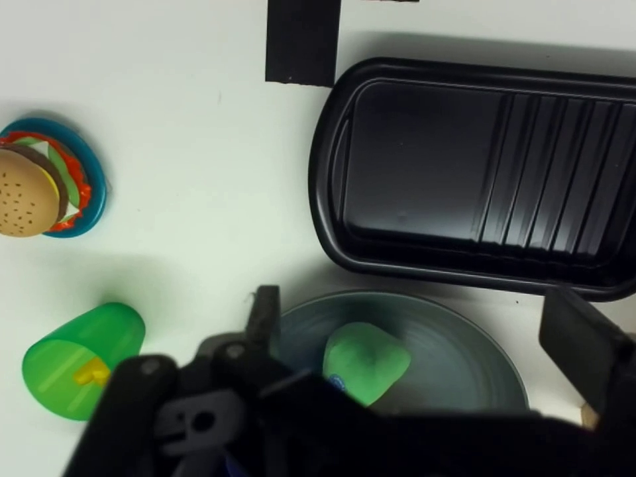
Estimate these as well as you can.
(1) Measure how far the point at x=25, y=295 and the green cup seen at x=81, y=364 are from each other. Tell me briefly.
Solution: ~9.4 centimeters
(2) Can you see the black tray? (yes/no)
Solution: Yes.
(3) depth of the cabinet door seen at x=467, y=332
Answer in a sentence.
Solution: I can't find the cabinet door in this picture.
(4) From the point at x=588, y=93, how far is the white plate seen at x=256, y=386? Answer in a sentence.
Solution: The camera can't see the white plate from here.
(5) Find a toy burger. Give the pixel, then the depth in centimetres.
Solution: x=21, y=185, 33.8 centimeters
